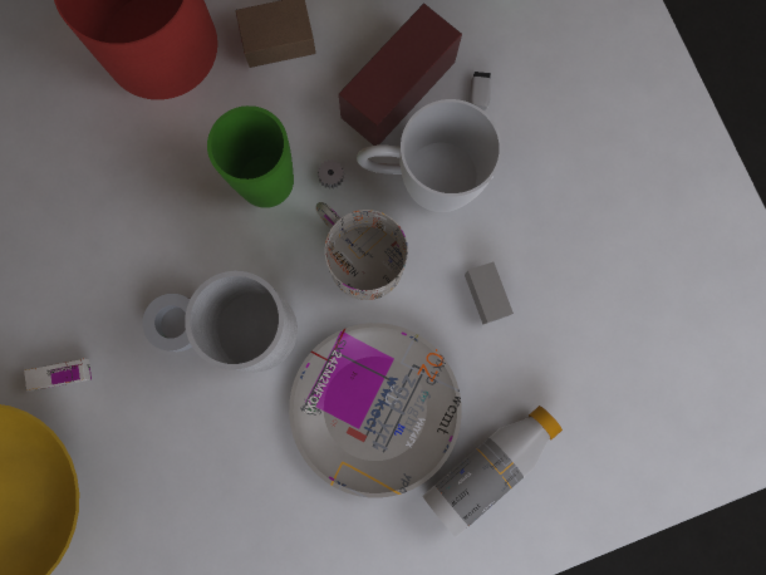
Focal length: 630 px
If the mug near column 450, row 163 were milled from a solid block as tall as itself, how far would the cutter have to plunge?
Around 8cm.
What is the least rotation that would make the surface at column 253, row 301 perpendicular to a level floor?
Around 90°.
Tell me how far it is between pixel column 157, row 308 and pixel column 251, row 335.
Around 9cm.
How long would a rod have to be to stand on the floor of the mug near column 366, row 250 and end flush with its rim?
Around 6cm.
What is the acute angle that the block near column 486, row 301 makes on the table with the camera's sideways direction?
Around 71°.
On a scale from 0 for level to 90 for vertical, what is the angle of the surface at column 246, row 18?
Around 0°.
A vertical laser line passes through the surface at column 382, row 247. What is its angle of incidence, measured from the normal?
Around 0°.
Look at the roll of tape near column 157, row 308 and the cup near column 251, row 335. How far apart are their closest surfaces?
Around 1cm.
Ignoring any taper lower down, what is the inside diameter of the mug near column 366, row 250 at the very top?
Around 7cm.
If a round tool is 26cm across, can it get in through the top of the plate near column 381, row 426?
No.
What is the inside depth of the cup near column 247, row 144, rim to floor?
Around 9cm.
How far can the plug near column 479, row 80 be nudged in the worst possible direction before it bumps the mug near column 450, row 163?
Around 4cm.
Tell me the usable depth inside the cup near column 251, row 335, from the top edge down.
Around 10cm.
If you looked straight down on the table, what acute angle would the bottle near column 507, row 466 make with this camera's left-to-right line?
Around 40°.
